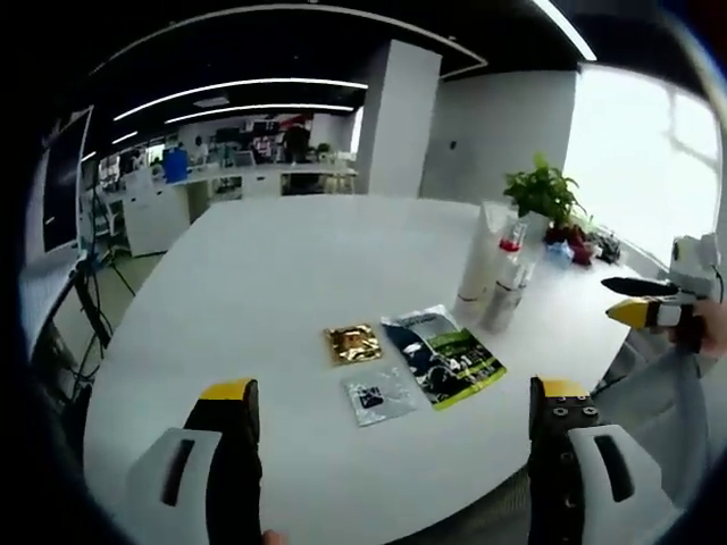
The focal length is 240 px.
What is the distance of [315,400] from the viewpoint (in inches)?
8.64

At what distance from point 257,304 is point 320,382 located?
0.175m

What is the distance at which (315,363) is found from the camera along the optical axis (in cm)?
26.2

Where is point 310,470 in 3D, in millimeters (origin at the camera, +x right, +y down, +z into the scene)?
(-67, 166, 152)

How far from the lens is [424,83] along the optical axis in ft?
7.089

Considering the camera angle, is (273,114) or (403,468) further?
(273,114)

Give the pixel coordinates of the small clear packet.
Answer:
(379, 394)

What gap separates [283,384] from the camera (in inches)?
8.97

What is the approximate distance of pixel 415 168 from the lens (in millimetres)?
2813

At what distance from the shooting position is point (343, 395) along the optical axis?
0.231 metres

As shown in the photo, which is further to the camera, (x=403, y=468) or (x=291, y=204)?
(x=291, y=204)

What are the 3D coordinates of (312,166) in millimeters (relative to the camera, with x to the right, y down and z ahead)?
(-927, -1409, 2666)

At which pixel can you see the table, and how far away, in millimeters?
(285, 261), 467 millimeters

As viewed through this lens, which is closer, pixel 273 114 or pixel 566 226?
pixel 566 226

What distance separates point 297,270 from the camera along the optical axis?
0.440m

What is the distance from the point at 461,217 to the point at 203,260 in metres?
1.001

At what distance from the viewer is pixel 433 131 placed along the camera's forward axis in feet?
10.379

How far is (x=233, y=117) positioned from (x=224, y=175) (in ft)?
10.362

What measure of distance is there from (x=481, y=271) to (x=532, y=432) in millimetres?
292

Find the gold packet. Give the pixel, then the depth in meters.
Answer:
[351,342], 0.303 meters
